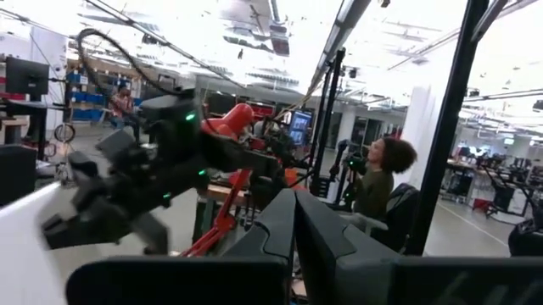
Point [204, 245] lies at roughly 74.7 cm from the camera.
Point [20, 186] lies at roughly 294.3 cm from the camera.
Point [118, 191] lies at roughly 30.0 cm from the camera.
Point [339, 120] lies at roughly 492.2 cm from the camera.
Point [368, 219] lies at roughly 196.7 cm from the camera.
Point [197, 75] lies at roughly 519.3 cm from the camera.
